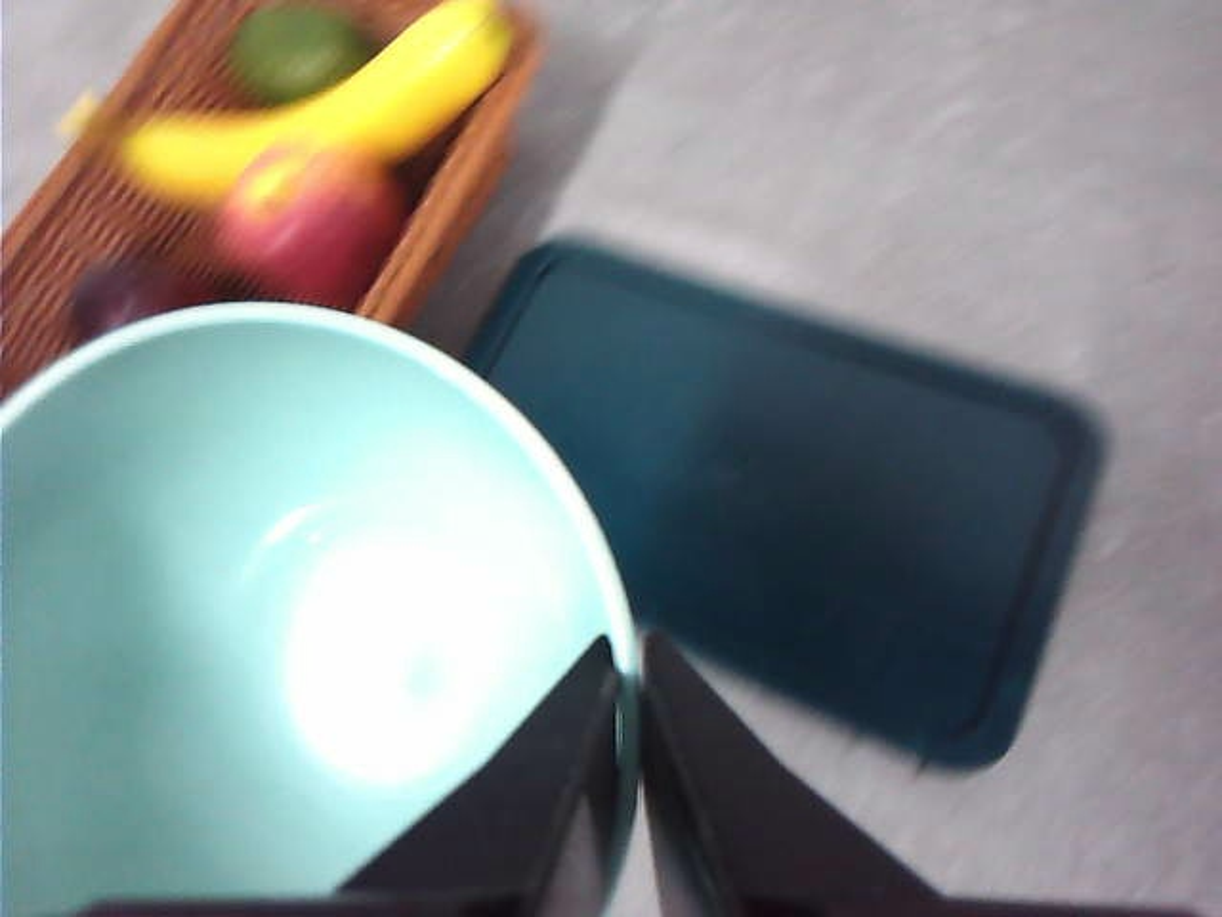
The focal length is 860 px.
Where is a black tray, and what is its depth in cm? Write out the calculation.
Pixel: (842, 511)
Edge pixels: (708, 651), (812, 322)
Size in pixels = sqrt((812 - 708)^2 + (651 - 322)^2) = 345 px
True size: about 15.2 cm
Distance from the camera = focal length * true size / size in pixels = 860 * 15.2 / 345 = 37.9 cm
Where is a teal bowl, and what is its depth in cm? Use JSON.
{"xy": [308, 568], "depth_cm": 17.1}
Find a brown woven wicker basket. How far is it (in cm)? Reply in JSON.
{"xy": [86, 218], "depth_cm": 40.8}
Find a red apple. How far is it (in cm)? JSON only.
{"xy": [312, 218], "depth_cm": 35.4}
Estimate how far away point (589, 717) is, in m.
0.10
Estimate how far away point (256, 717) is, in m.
0.17
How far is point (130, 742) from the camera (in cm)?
15.6
